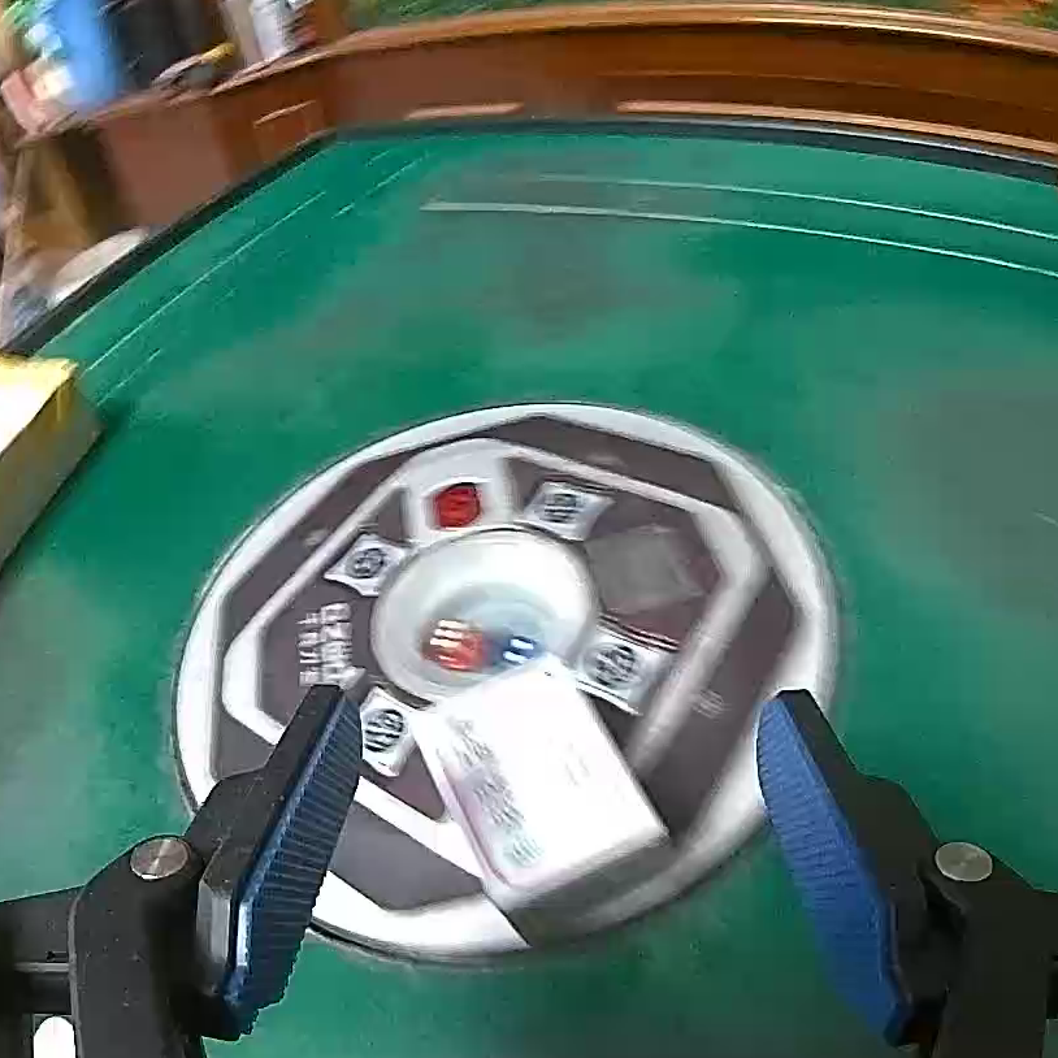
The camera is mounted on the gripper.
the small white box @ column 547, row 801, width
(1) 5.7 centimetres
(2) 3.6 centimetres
2
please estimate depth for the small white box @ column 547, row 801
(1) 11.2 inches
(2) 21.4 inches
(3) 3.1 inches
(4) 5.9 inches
4
